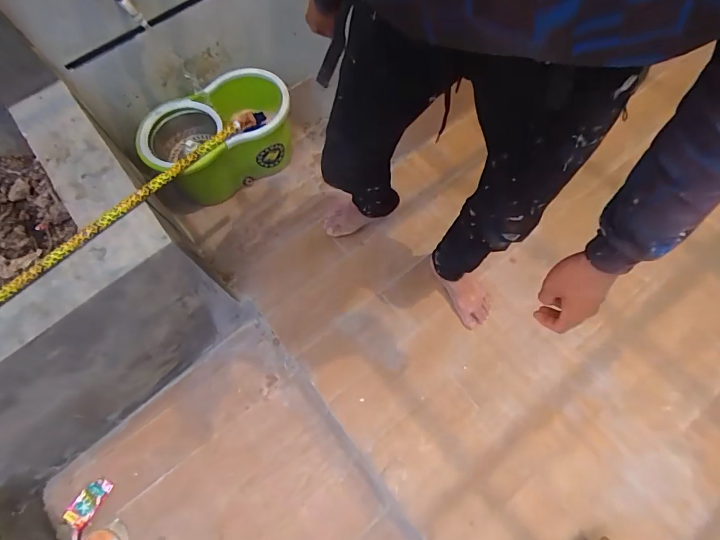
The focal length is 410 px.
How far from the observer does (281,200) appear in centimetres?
133.0

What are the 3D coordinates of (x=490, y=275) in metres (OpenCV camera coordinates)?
(0.382, 0.017, 1.208)

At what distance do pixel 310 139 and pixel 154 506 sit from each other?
1.201 meters

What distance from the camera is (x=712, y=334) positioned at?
110.1 centimetres

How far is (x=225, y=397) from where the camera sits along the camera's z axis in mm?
1225

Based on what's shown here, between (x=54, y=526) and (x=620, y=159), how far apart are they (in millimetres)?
1921

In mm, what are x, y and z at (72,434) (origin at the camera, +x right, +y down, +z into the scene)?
(-741, 426, 1064)

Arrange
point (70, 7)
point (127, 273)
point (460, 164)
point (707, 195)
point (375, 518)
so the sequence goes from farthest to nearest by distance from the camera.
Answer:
1. point (460, 164)
2. point (375, 518)
3. point (70, 7)
4. point (127, 273)
5. point (707, 195)

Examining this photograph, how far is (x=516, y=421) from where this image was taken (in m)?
1.057

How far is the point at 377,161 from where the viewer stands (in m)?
0.766

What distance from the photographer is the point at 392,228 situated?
4.223 ft

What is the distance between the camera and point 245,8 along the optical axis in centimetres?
120.9

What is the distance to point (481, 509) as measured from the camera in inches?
37.52

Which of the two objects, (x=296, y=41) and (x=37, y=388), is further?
(x=296, y=41)

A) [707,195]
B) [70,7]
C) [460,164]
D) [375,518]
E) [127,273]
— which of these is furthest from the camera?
[460,164]

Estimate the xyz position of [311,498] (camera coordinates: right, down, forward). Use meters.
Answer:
(-0.132, 0.620, 1.119)

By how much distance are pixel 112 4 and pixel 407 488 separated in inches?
52.88

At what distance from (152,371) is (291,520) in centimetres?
54.7

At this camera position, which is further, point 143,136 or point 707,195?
point 143,136

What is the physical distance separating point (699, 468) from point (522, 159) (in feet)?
3.081

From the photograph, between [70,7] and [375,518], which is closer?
[70,7]

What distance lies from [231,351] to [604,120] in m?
1.121

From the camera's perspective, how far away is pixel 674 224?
40.4 cm
